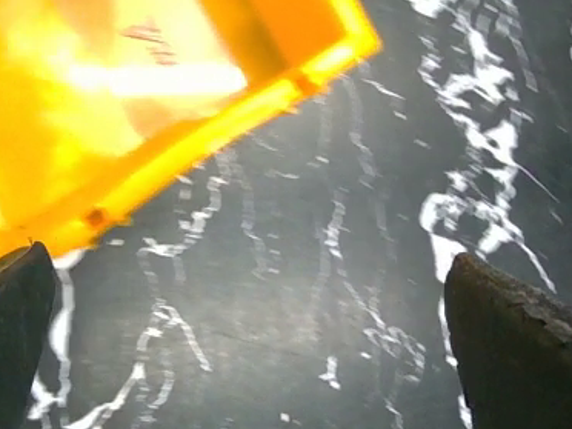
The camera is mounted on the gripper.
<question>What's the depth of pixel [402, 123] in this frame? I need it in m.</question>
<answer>0.340 meters</answer>
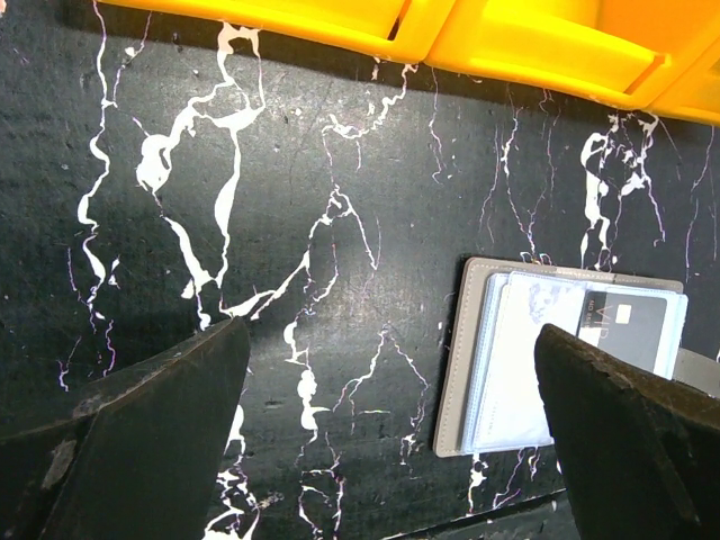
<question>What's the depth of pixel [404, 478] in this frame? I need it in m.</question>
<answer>0.247 meters</answer>
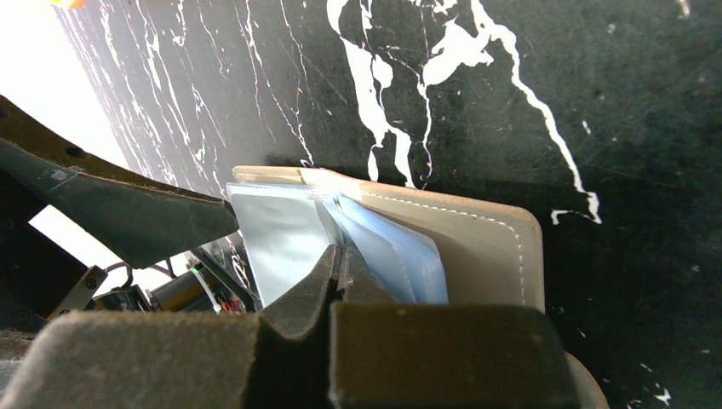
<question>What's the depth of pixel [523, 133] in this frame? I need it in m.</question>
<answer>0.079 meters</answer>
